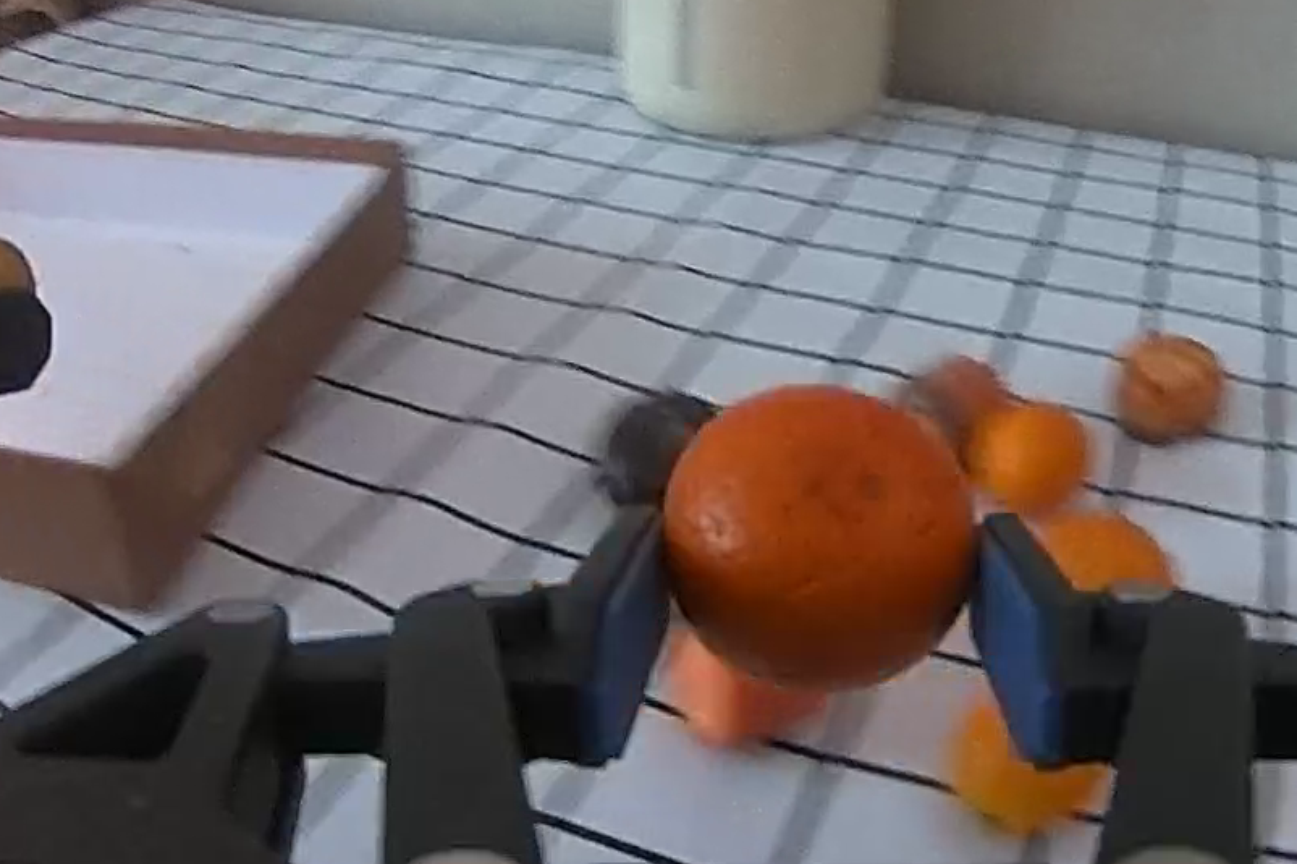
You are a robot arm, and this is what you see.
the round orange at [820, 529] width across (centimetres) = 3.2
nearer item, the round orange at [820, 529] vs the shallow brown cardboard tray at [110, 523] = round orange
